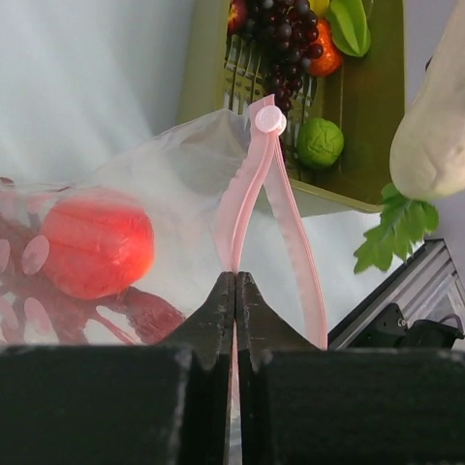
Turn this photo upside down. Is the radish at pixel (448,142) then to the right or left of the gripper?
Left

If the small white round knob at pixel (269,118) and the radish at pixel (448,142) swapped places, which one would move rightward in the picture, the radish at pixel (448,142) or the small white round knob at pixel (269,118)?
The small white round knob

